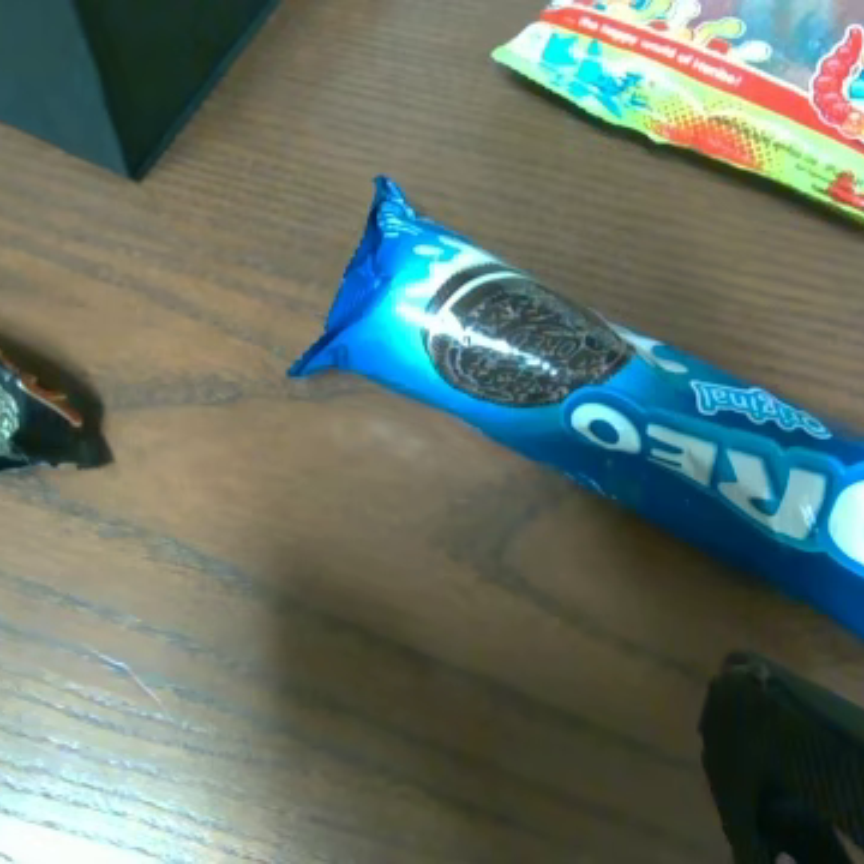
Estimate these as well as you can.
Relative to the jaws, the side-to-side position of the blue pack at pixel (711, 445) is 8.4 cm to the right.
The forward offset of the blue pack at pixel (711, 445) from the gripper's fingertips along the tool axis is 8.0 cm.
